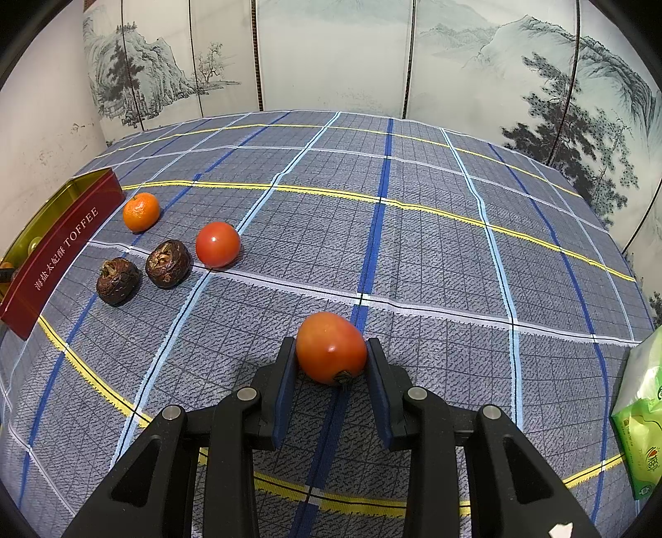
Input: At what distance from the camera does point column 464, row 388 appear?
[A] 11.2cm [B] 6.4cm [C] 3.7cm
Output: [A] 11.2cm
Input: need distance the blue checked tablecloth at pixel column 414, row 232 to the mandarin at pixel column 141, row 211
[A] 6.0cm [B] 12.0cm [C] 3.0cm [D] 24.2cm
Output: [D] 24.2cm
Input: Is it more than 30cm from the camera to the mandarin at pixel column 141, row 211?
[A] No [B] Yes
Output: [A] No
Input: what is distance of the red tomato at pixel column 331, row 347 to the camera
[A] 19.2cm [B] 10.0cm [C] 5.2cm
Output: [B] 10.0cm
Input: Is the blue checked tablecloth at pixel column 414, row 232 less than 10cm away from where the picture was taken?
[A] Yes [B] No
Output: [B] No
Input: Say the depth of point column 456, row 88.
[A] 34.1cm [B] 51.9cm
Output: [B] 51.9cm
